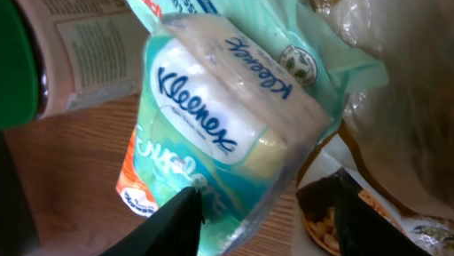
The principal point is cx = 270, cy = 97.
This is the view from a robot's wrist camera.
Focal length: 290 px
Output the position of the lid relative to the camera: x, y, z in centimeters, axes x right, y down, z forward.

[-9.9, -0.8, 11.0]

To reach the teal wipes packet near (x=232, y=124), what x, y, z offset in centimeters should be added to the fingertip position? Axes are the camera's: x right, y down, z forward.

[-1.0, -2.8, -1.9]

